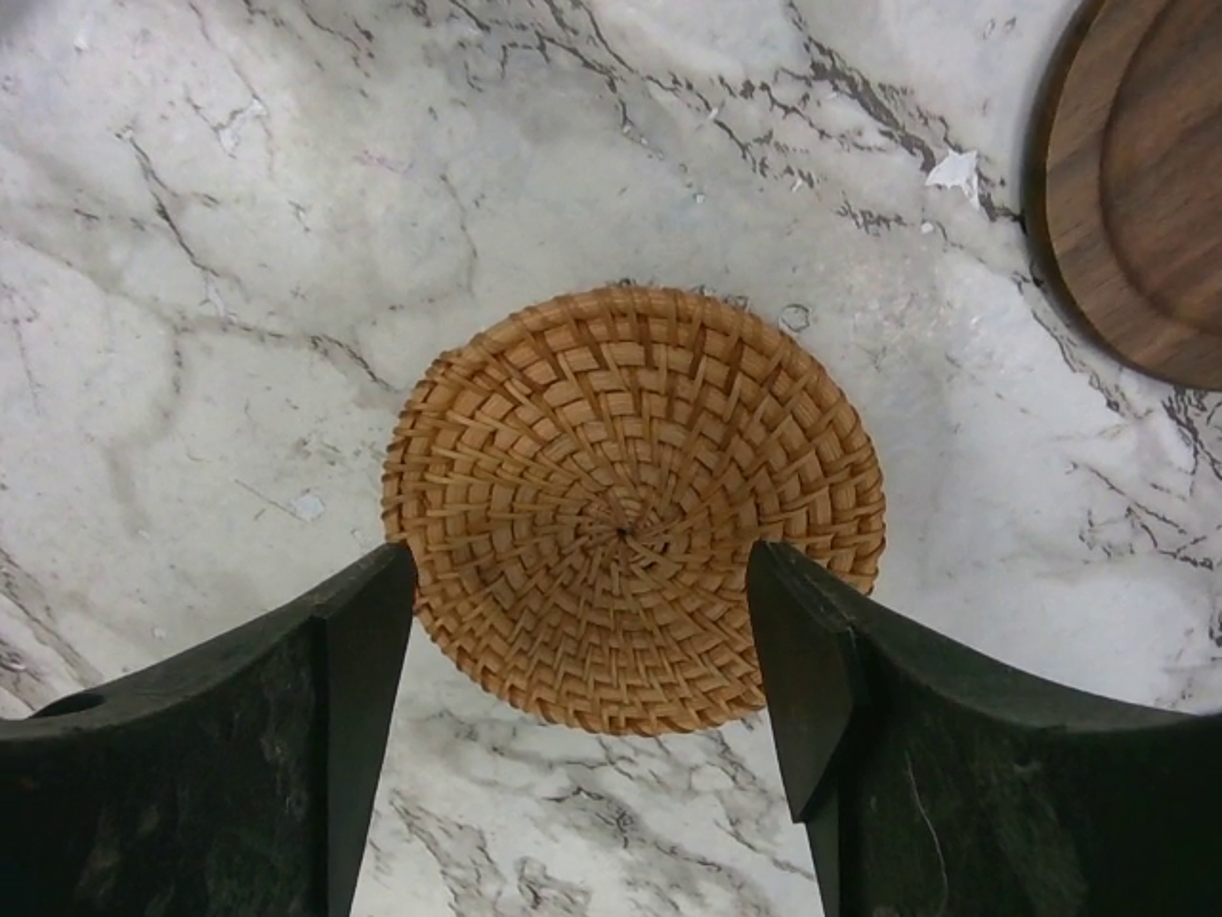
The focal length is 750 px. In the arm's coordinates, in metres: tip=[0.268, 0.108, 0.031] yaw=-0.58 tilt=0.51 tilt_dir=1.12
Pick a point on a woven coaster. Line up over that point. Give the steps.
Woven coaster: pixel (592, 463)
Where the gripper would land: (585, 526)
Offset right in the image ~ 0.002 m
Offset up in the image ~ 0.016 m
Image right, in the arm's axes = (cos(yaw), sin(yaw)) = (cos(-0.58), sin(-0.58)) = (0.836, -0.548)
Image up, in the arm's axes = (-sin(yaw), cos(yaw)) = (0.548, 0.836)
Move = offset right * image right + offset up * image up = 0.002 * (0.836, -0.548) + 0.016 * (0.548, 0.836) = (0.010, 0.012) m
Goal = tip + move = (0.268, 0.108) + (0.010, 0.012) = (0.278, 0.120) m
Distance to move = sqrt(0.010**2 + 0.012**2) = 0.016 m
Lined up to begin with (within 0.02 m)? 0.016 < 0.02, so yes
